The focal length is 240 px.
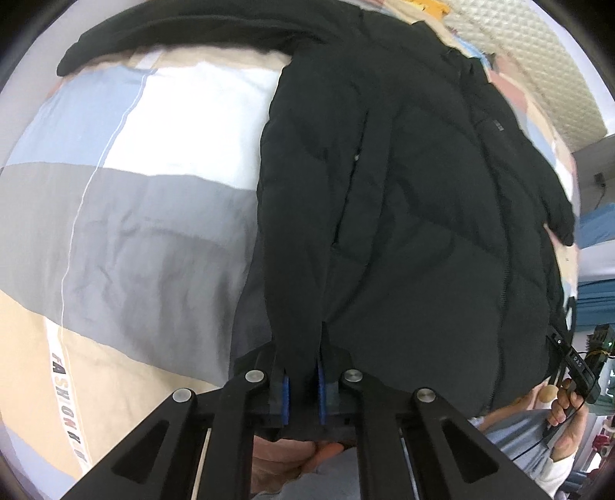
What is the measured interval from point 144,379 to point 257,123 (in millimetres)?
266

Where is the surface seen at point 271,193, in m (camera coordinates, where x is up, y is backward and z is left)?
(0.040, -0.120, 0.018)

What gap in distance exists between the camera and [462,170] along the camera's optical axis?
176 mm

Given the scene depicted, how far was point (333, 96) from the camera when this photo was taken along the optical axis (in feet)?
0.50

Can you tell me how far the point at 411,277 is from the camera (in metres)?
0.15

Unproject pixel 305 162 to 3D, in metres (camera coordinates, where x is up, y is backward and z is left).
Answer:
(0.064, -0.133, -0.001)

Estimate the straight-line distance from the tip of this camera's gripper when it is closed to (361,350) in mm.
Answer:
42

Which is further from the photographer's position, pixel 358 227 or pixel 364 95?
pixel 364 95

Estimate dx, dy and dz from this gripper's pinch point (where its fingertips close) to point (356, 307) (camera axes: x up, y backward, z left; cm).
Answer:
(1.0, -1.8, -3.4)

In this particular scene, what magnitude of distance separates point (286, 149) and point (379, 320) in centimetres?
12.4

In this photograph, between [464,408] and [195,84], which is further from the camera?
[195,84]

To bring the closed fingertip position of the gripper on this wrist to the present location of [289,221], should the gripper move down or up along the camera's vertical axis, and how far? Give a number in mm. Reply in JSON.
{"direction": "up", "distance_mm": 58}

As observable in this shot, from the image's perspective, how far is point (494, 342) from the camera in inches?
6.13

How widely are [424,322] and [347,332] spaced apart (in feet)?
0.19

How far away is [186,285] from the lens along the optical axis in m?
0.18

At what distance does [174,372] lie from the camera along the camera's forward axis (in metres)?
0.17

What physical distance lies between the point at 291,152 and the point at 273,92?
0.15m

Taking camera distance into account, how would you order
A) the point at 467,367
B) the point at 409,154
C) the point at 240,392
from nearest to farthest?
the point at 240,392 → the point at 467,367 → the point at 409,154

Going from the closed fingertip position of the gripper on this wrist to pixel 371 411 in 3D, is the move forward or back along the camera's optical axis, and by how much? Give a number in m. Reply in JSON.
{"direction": "back", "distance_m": 0.072}

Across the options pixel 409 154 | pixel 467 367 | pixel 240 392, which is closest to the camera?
pixel 240 392

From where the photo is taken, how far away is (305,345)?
0.301 ft

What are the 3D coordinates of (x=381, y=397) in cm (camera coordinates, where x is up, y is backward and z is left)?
(-4.1, -6.4, -2.4)

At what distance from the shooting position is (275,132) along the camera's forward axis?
5.25 inches

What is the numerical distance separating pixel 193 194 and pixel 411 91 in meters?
0.25

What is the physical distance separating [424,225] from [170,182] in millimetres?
221

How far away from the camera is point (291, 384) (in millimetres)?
86

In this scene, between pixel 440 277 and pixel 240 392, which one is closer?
pixel 240 392
